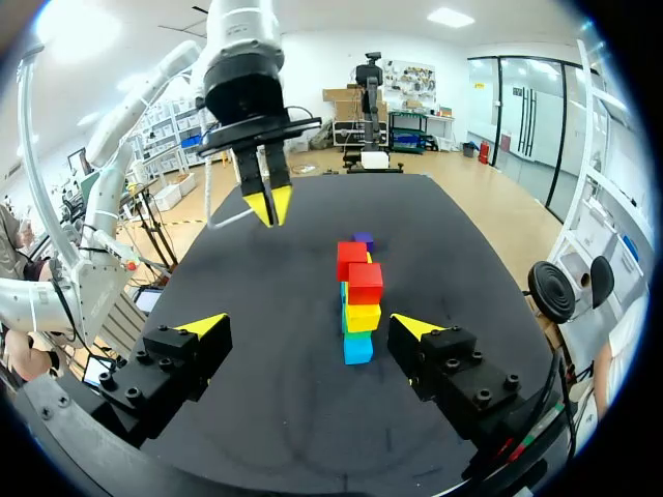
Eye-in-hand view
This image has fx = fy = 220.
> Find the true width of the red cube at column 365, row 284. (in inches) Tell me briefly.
Around 1.2 in, I'd say.
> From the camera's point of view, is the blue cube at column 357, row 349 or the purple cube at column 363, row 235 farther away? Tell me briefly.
Farther: the purple cube
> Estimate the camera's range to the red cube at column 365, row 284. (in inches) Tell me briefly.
Its depth is about 7.4 in.
